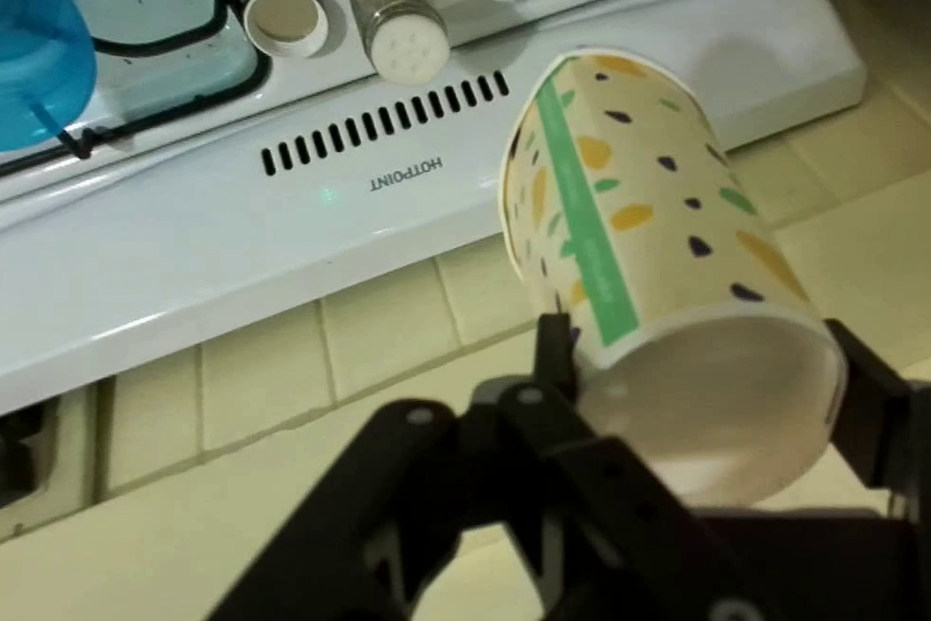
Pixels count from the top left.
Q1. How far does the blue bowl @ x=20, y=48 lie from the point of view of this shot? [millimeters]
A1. around 341 millimeters

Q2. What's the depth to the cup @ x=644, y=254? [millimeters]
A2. around 143 millimeters

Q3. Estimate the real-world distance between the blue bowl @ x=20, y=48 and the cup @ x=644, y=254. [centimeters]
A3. around 36.1 centimeters

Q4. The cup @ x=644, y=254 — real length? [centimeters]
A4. around 12.9 centimeters

